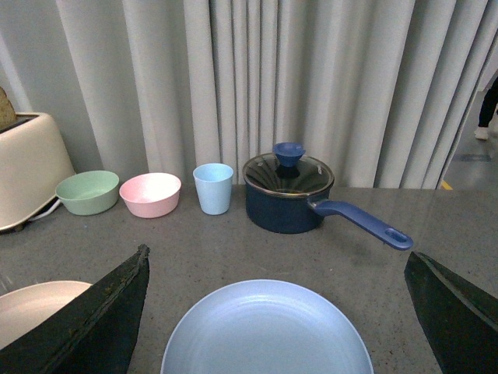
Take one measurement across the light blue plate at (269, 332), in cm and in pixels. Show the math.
Physical size: about 20.4 cm
Edge pixels: (176, 326), (353, 326)
Apparent size = 353 - 176 = 177 px
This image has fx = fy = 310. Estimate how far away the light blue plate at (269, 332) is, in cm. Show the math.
Distance = focal length * physical size / apparent size = 310 * 20.4 / 177 = 35.7 cm
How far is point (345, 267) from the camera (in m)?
0.480
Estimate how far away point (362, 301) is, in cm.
42.3
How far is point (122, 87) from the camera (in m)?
0.628
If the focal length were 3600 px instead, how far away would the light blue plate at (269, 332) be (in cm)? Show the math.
Distance = focal length * physical size / apparent size = 3600 * 20.4 / 177 = 414.9 cm
